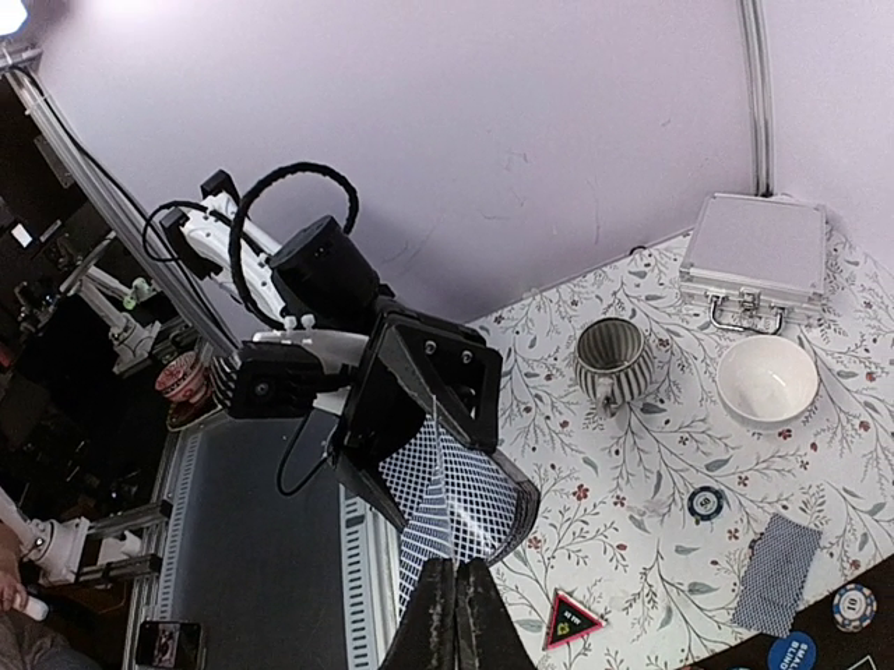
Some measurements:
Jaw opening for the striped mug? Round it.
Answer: 0.10m, roughly.
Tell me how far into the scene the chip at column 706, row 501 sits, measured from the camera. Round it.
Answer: I'd estimate 0.43m.
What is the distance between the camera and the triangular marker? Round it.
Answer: Looks like 0.40m.
